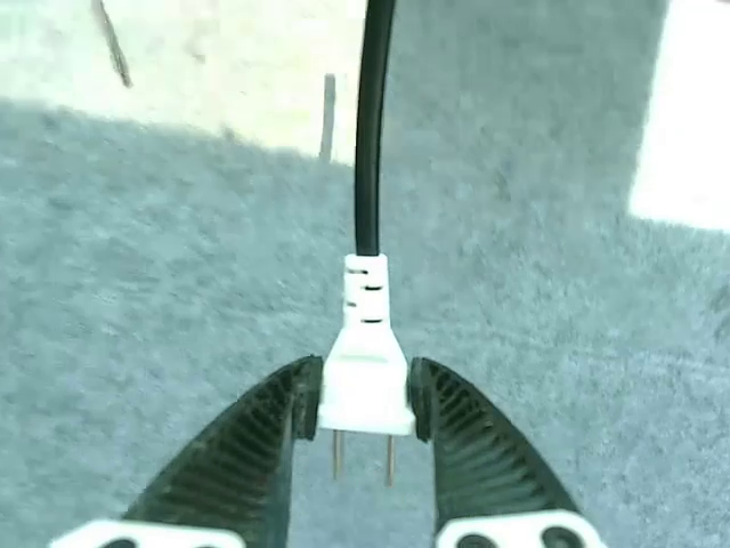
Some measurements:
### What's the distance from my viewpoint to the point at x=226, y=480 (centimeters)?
I'd estimate 8.7 centimeters.

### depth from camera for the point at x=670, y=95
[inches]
It's about 10.5 inches away.

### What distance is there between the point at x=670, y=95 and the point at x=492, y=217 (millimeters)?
Just about 113 millimeters.

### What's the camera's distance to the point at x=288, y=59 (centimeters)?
The depth is 23.2 centimeters.

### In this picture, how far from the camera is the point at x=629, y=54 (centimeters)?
I'd say 26.0 centimeters.

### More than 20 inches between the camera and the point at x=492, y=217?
nope

